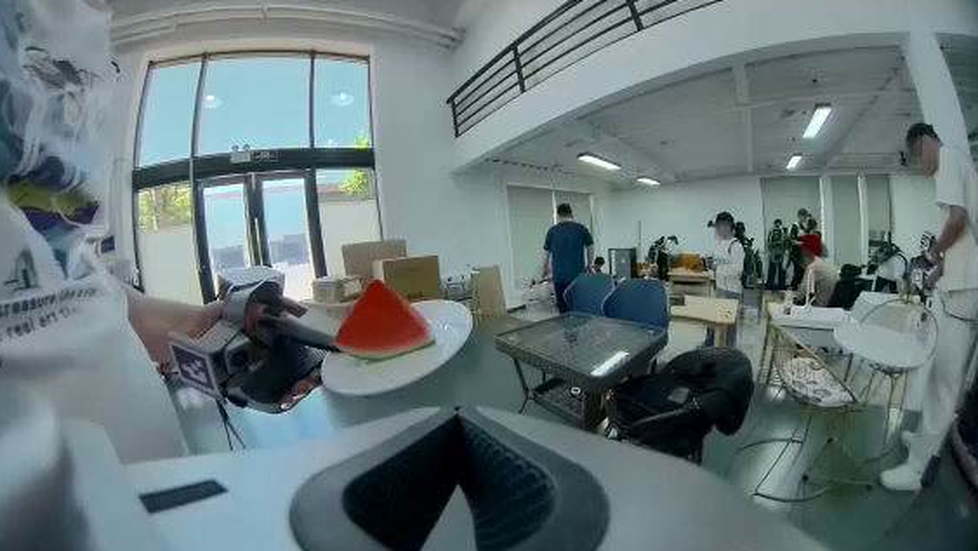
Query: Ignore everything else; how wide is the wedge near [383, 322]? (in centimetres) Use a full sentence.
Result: To fit around the wedge near [383, 322], the fingers should spread 6.4 cm.
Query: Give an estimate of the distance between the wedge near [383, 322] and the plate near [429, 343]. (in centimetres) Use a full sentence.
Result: The vector from the wedge near [383, 322] to the plate near [429, 343] has a length of 4.6 cm.
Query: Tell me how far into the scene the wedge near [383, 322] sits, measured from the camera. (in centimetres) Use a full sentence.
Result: Relative to the camera, the wedge near [383, 322] sits at a depth of 22.8 cm.
